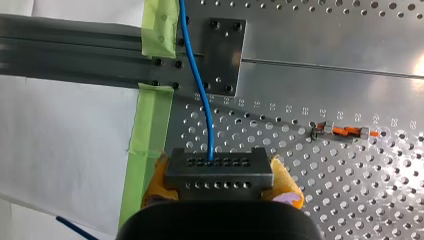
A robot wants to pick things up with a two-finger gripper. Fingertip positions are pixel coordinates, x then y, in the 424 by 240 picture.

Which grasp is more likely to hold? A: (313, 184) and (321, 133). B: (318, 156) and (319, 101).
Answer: B

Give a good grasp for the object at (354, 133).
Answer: [[333, 151], [339, 111]]

